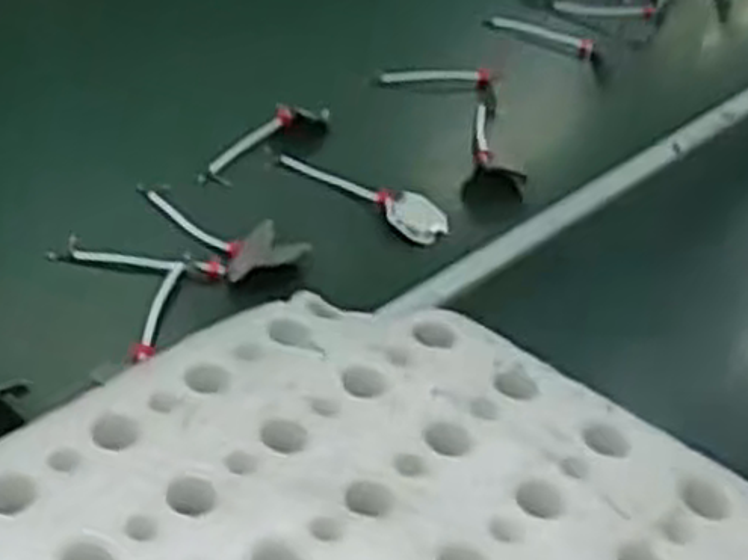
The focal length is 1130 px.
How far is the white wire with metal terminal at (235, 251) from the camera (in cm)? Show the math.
Opposite edges: (147, 201), (309, 244)
True span ≈ 12.7 cm
Span in the image = √((309 - 147)² + (244 - 201)²) = 168 px
Distance from the camera = focal length × true span / span in the image = 1130 × 12.7 / 168 = 85.4 cm
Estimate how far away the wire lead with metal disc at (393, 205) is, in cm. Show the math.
Opposite edges: (281, 154), (432, 244)
True span ≈ 14.3 cm
Span in the image = √((432 - 281)² + (244 - 154)²) = 176 px
Distance from the camera = focal length × true span / span in the image = 1130 × 14.3 / 176 = 91.8 cm
